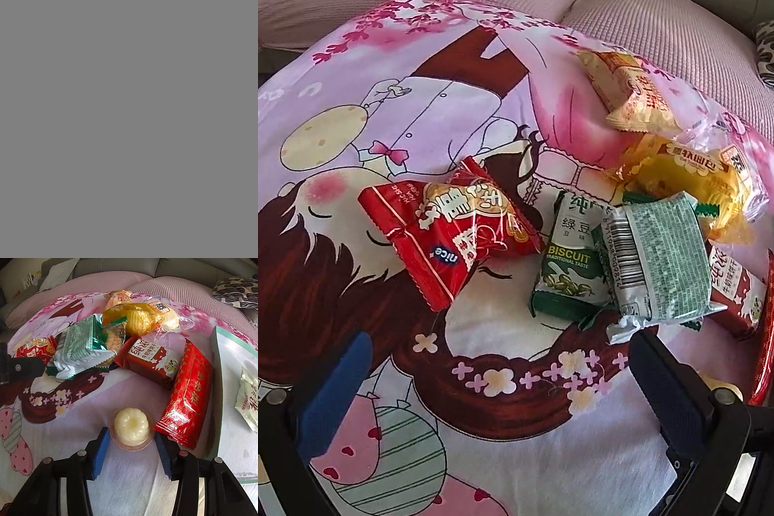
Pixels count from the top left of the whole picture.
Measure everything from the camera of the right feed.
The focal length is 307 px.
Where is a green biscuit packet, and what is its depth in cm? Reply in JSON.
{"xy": [571, 261], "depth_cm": 15.4}
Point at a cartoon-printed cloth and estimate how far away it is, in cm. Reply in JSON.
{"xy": [310, 160], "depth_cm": 17.5}
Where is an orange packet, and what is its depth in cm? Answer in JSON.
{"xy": [629, 90], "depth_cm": 19.9}
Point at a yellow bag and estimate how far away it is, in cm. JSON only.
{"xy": [685, 175], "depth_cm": 16.4}
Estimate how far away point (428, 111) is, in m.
0.198
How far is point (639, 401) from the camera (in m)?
0.150
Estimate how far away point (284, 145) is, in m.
0.178
